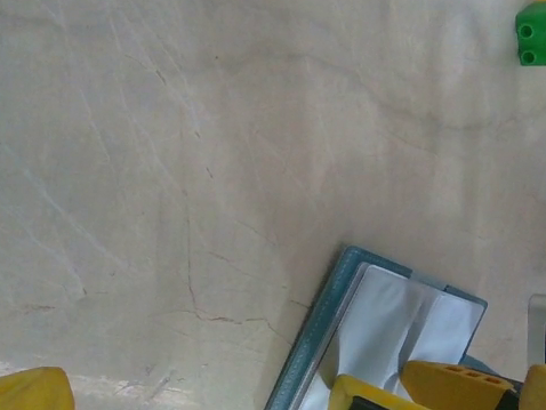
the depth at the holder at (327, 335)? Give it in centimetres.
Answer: 22.5cm
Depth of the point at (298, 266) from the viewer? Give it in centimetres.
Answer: 21.3cm
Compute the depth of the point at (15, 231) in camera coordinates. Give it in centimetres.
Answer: 14.4cm
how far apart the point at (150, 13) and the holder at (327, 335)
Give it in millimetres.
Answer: 164mm
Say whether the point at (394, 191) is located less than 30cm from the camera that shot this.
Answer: yep
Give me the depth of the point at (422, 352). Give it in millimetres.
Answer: 273mm
